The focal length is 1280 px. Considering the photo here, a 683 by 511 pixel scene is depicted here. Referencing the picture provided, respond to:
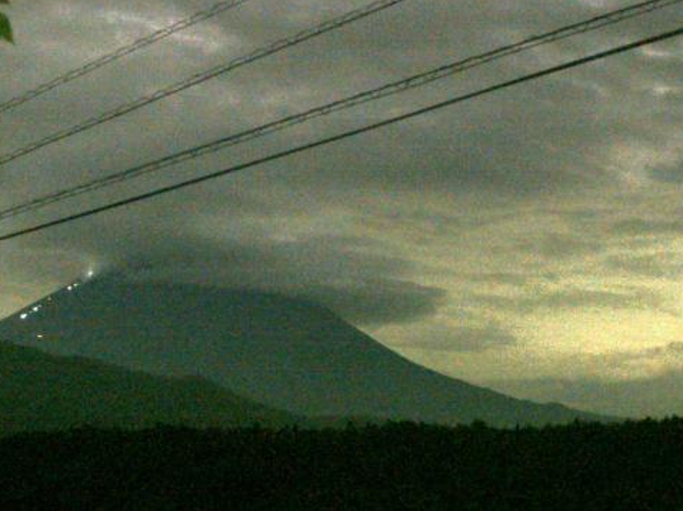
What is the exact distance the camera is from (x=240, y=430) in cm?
3643

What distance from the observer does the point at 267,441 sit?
117 feet

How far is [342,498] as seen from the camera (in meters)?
33.8

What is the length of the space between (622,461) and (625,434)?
0.59 meters

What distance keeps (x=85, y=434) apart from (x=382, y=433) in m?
12.1

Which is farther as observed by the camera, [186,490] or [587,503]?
[186,490]

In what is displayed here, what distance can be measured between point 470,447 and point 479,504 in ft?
4.66

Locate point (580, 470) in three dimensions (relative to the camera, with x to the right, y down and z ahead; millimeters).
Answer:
(5309, 4772, 28477)

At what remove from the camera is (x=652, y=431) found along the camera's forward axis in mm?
26920

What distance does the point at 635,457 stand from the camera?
27.3m

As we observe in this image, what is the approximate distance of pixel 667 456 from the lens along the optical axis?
26.5 m

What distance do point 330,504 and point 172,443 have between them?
5957mm

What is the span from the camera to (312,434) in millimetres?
34080

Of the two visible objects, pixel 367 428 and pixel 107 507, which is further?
pixel 107 507

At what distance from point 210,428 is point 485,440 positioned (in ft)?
34.7

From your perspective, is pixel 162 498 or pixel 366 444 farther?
pixel 162 498

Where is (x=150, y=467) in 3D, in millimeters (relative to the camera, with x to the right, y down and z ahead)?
(-5770, 6418, 38518)

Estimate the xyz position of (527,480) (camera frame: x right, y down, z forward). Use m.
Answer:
(4.31, 5.20, 29.62)

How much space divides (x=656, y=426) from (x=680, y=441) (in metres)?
0.69

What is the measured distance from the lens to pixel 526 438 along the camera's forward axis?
2957 centimetres

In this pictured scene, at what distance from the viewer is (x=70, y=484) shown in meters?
41.3
